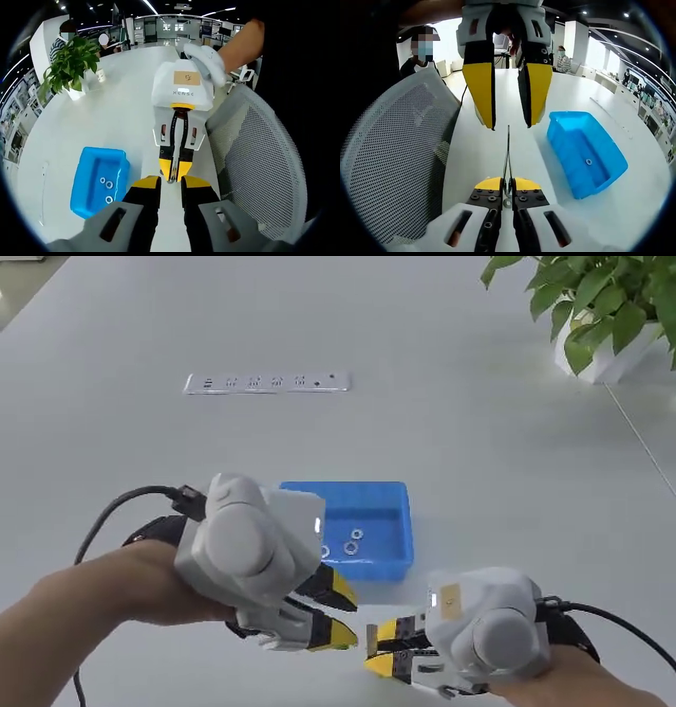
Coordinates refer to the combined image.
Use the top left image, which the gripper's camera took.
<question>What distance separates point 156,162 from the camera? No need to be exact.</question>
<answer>Around 246 millimetres.</answer>
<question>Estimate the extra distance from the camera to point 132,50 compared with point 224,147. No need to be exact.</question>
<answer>Around 940 millimetres.</answer>
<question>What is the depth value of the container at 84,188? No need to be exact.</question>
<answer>Around 171 millimetres.</answer>
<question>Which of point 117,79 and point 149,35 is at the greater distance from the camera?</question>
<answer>Point 149,35.</answer>
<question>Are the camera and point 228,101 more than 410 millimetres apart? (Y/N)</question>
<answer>N.</answer>
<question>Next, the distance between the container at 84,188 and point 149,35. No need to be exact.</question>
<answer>Around 6671 millimetres.</answer>
